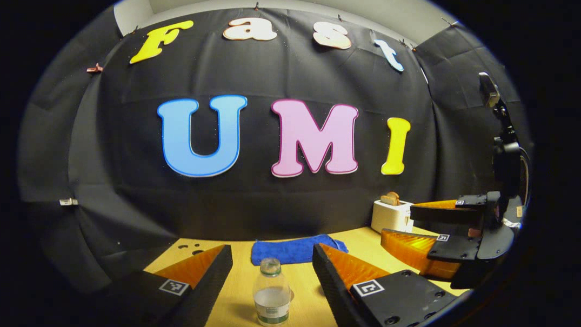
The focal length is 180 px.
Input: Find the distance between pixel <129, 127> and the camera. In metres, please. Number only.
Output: 0.448
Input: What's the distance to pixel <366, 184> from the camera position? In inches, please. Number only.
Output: 27.7
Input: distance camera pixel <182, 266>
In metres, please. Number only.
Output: 0.086
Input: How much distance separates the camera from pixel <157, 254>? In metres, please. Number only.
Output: 0.490
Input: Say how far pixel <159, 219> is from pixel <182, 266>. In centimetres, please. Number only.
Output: 64.6
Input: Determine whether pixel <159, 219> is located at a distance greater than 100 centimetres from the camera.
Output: No
